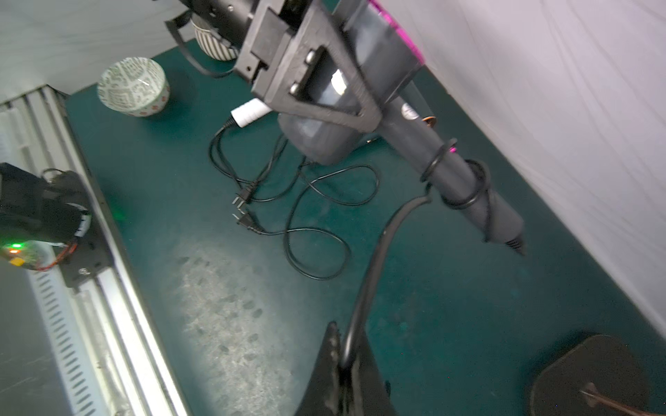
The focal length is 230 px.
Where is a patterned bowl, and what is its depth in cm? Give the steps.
Pixel: (133, 85)
Endpoints: (102, 74), (168, 96)
Span in pixels = √((168 − 102)² + (96 − 74)²) = 70 px
Actual span ≈ 13.4 cm
Distance from the camera = focal length × actual span ÷ span in pixels = 230 × 13.4 ÷ 70 = 44.0 cm
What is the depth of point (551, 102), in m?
0.420
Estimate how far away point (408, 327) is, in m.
0.411
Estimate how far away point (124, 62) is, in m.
0.477
